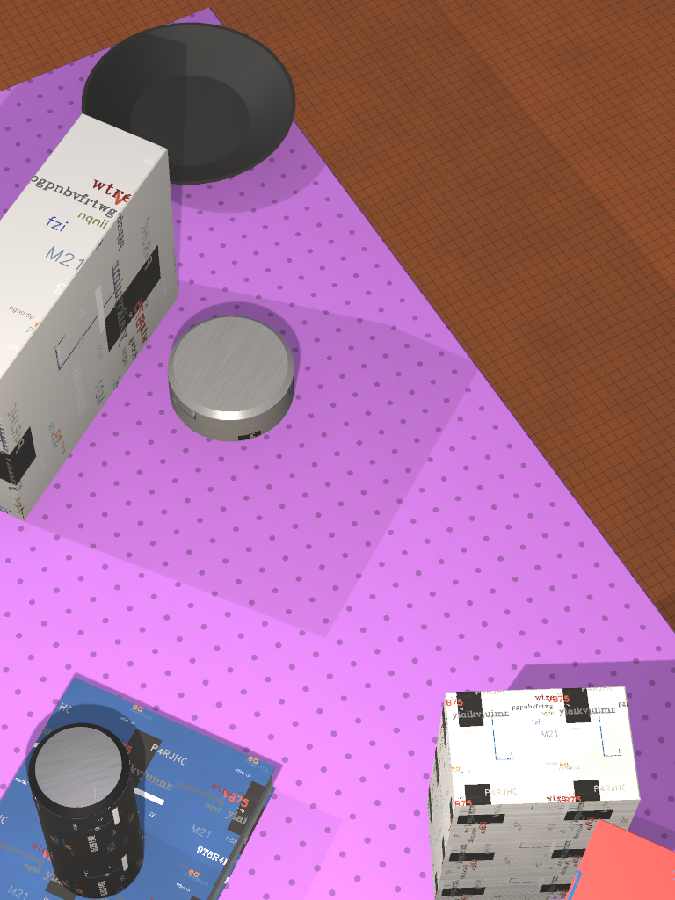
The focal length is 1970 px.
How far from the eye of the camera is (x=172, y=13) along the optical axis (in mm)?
2410

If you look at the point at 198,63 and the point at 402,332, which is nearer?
the point at 402,332

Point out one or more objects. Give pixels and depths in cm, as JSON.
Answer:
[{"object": "can", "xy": [87, 809], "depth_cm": 101.4}]

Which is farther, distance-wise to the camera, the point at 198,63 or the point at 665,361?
the point at 665,361

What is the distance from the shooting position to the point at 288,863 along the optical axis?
1174 mm

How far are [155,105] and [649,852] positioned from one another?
2.432ft

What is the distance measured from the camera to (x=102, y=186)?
1235 mm

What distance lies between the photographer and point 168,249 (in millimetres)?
1331

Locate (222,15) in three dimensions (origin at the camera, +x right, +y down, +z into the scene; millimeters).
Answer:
(-141, -532, 2411)

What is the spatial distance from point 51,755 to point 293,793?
0.21 metres

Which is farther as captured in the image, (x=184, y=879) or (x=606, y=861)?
(x=184, y=879)

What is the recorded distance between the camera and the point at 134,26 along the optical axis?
7.865 ft

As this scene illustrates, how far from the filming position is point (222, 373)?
51.76 inches

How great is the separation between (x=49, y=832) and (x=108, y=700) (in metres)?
0.15

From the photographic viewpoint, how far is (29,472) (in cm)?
126.4

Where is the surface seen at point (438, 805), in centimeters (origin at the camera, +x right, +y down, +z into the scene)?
(5.7, 20.3, 112.4)

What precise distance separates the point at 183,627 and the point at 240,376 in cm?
17.6

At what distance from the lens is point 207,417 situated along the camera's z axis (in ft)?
4.27
